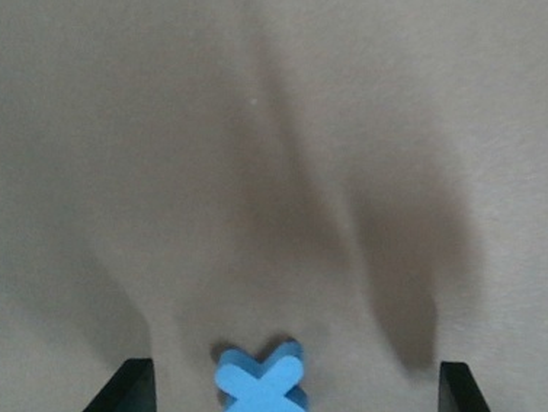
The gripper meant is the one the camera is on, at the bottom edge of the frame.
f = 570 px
### Distance of the small blue x-shaped letter from the gripper fingertips?
0.7 in

